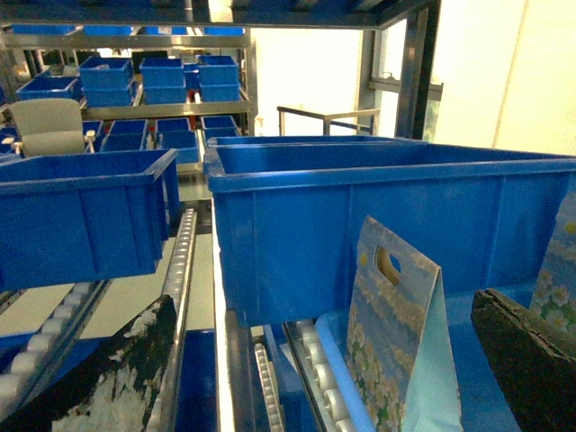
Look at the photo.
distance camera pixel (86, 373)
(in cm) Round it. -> 7 cm
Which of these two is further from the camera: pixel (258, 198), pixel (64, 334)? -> pixel (64, 334)
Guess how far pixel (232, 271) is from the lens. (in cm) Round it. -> 38 cm
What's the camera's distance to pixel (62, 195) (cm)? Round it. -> 53 cm
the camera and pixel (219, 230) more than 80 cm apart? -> no
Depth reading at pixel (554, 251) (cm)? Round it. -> 38 cm
